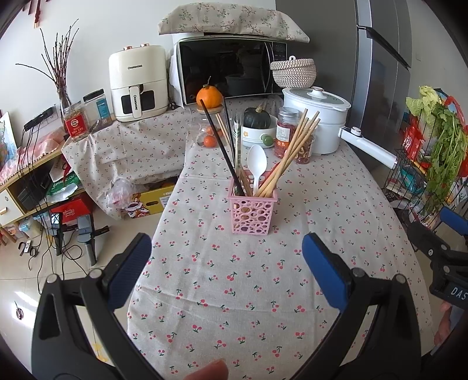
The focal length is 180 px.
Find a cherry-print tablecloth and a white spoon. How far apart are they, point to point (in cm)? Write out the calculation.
Cherry-print tablecloth: at (234, 292), depth: about 24.2 cm
White spoon: at (256, 164), depth: about 30.5 cm
Gap across the image: about 20.6 cm
Depth gap = 30.5 - 24.2 = 6.3 cm
Distance = sqrt(gap across the image^2 + depth gap^2) = sqrt(20.6^2 + 6.3^2) = 21.5 cm
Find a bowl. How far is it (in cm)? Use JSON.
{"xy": [252, 136], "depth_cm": 51.5}
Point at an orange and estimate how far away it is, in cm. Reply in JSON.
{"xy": [209, 98], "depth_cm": 48.4}
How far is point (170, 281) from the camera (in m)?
0.26
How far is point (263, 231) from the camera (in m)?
0.32
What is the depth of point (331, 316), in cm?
18.3
